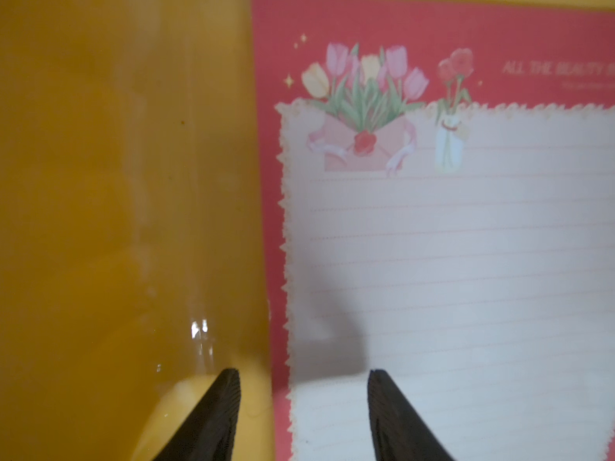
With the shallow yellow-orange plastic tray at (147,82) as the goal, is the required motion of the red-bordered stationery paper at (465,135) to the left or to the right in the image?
left
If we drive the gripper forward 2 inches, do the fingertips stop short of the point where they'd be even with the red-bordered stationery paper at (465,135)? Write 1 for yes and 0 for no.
0
